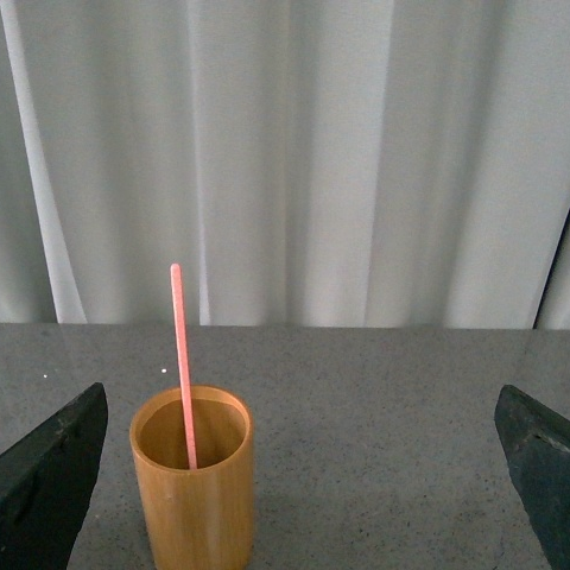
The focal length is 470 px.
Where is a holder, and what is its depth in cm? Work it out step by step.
Position in the image: (192, 477)
Endpoints: (137, 478), (253, 476)
Apparent size = sqrt((253 - 137)^2 + (478 - 476)^2) = 116 px
Physical size ≈ 7.5 cm
Depth = focal length * physical size / apparent size = 470 * 7.5 / 116 = 30.4 cm
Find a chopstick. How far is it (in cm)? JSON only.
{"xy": [182, 355], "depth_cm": 33.4}
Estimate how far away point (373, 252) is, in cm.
58.0
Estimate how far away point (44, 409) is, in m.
0.517
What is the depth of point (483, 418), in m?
0.492
